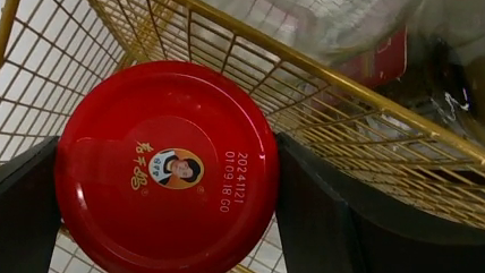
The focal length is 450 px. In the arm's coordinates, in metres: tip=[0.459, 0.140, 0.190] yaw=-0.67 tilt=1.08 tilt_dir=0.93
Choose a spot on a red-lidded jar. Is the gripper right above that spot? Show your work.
Red-lidded jar: pixel (168, 156)
Spot straight below the gripper: (168, 143)
Error right in the image ≈ 0.002 m
Error up in the image ≈ -0.005 m
Image right, in the arm's axes = (cos(yaw), sin(yaw)) = (cos(-0.67), sin(-0.67)) = (0.784, -0.621)
Image up, in the arm's axes = (-sin(yaw), cos(yaw)) = (0.621, 0.784)
Move = error right × image right + error up × image up = 0.002 × (0.784, -0.621) + (-0.005) × (0.621, 0.784) = (-0.002, -0.005) m
Target = tip + move = (0.459, 0.140) + (-0.002, -0.005) = (0.457, 0.135) m
Length of the move = √((-0.002)² + (-0.005)²) = 0.005 m
Lined up (within 0.02 m)? 0.005 < 0.02, so yes
